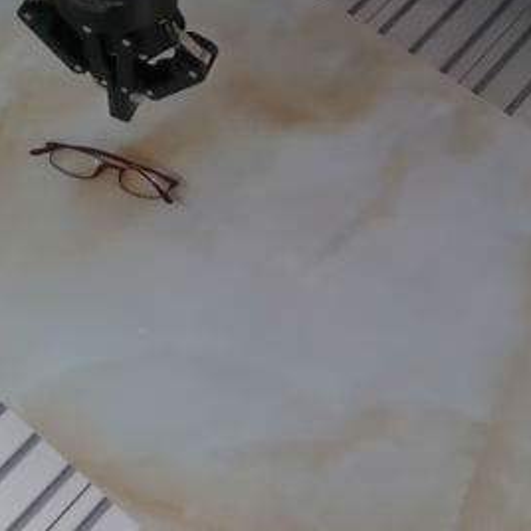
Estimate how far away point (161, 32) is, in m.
0.555
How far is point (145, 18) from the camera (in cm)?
53.0
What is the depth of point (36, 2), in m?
0.579
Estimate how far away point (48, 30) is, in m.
0.587
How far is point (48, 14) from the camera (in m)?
0.585
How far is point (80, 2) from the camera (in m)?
0.514
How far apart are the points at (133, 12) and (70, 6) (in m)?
0.036
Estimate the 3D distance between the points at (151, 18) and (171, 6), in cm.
1.7
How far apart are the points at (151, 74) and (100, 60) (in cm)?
3.7
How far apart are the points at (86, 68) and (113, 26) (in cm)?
9.3
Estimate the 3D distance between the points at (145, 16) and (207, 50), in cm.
6.0
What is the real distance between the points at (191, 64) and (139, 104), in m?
0.082
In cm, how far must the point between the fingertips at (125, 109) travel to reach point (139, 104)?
2.4
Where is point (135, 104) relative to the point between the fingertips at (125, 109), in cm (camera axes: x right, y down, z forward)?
1.2, -0.3, -2.2
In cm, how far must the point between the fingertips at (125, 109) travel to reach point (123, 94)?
3.7
